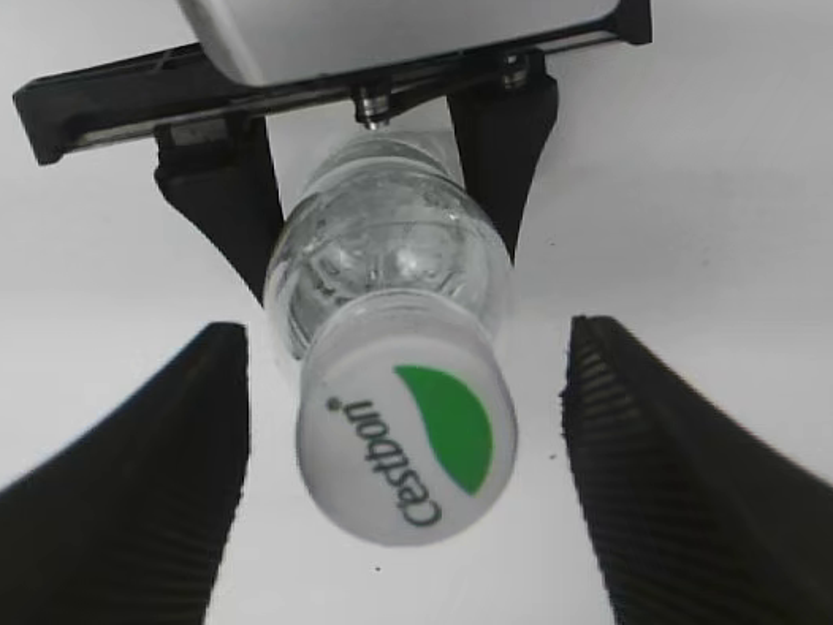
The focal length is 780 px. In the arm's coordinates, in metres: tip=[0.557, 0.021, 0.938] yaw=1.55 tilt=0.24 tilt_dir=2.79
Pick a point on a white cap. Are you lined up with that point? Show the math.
White cap: at (406, 443)
Spot straight below the gripper: (413, 378)
Error right in the image ≈ -0.003 m
Error up in the image ≈ -0.001 m
Image right, in the arm's axes = (cos(yaw), sin(yaw)) = (cos(1.55), sin(1.55)) = (0.021, 1.000)
Image up, in the arm's axes = (-sin(yaw), cos(yaw)) = (-1.000, 0.021)
Move = error right × image right + error up × image up = -0.003 × (0.021, 1.000) + (-0.001) × (-1.000, 0.021) = (0.001, -0.003) m
New position = tip + move = (0.557, 0.021) + (0.001, -0.003) = (0.558, 0.018) m
Distance to move = √(0.001² + (-0.003)²) = 0.003 m
Lined up (within 0.02 m)? 0.003 < 0.02, so yes
